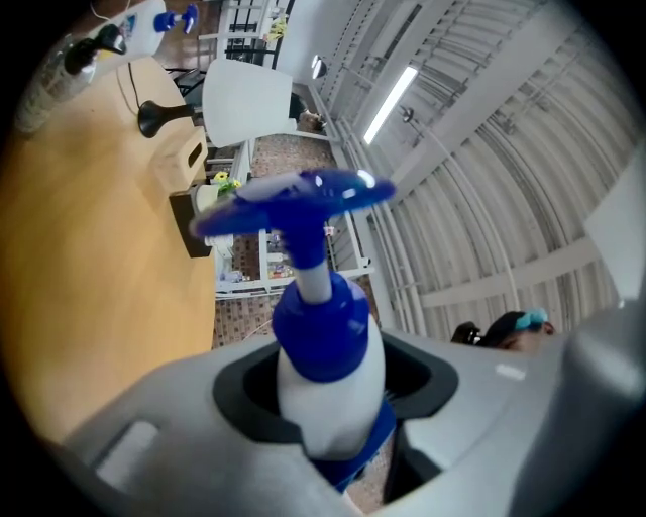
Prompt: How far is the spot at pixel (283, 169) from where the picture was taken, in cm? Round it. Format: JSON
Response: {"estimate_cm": 228}

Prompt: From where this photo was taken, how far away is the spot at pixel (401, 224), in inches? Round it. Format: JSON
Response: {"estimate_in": 86}

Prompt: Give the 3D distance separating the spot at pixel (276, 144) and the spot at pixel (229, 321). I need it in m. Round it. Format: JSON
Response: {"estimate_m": 3.01}

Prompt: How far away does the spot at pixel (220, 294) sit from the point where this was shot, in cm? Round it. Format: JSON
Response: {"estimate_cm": 130}

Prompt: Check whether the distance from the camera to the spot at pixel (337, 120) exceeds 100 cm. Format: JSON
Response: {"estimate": true}

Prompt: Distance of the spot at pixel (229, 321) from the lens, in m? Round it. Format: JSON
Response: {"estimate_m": 1.31}

